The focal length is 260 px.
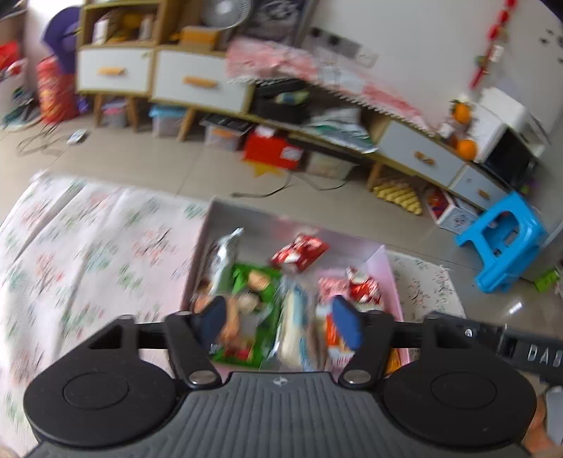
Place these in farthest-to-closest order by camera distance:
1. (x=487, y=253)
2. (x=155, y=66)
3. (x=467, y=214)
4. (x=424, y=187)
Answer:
(x=424, y=187) > (x=467, y=214) > (x=487, y=253) > (x=155, y=66)

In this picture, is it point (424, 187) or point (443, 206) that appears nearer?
point (443, 206)

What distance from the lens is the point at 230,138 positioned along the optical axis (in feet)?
3.332

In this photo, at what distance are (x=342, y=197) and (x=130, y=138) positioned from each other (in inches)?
37.69

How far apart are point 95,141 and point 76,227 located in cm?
89.8

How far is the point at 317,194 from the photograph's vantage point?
3.444 ft

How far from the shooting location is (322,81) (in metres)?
0.805

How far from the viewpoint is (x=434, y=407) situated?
0.043m

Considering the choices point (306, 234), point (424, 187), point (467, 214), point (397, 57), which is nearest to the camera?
point (306, 234)

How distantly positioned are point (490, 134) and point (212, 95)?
1.233 m

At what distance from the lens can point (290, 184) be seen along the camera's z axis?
1038mm

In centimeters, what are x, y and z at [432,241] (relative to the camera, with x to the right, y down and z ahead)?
(75.7, 0.8, 113.5)

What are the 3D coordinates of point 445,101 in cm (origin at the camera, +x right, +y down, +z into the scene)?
(86.2, -71.6, 101.8)

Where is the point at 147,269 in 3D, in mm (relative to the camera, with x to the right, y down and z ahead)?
(-151, 35, 273)

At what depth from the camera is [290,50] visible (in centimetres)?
81.0

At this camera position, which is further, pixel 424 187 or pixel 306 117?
pixel 424 187

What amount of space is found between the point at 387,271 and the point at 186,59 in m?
0.925

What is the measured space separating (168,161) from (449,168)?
1.243 meters

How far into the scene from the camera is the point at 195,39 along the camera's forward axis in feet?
2.258

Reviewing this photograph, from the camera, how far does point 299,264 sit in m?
0.315

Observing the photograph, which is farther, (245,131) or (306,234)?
(245,131)

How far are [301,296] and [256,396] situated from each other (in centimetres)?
21.6

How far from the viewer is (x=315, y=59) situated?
2.681ft
